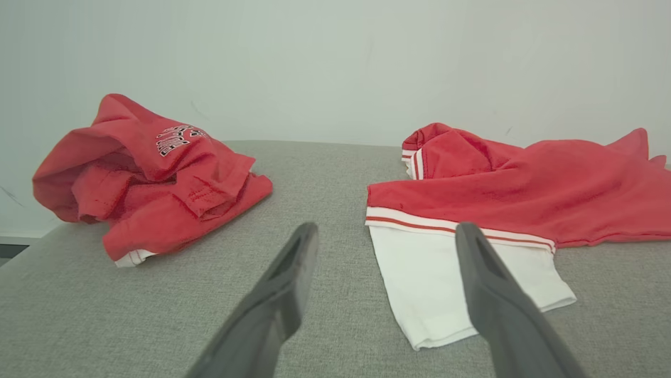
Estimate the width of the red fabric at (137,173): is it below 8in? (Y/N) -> Y
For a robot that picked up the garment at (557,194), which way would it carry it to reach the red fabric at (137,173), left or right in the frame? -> left
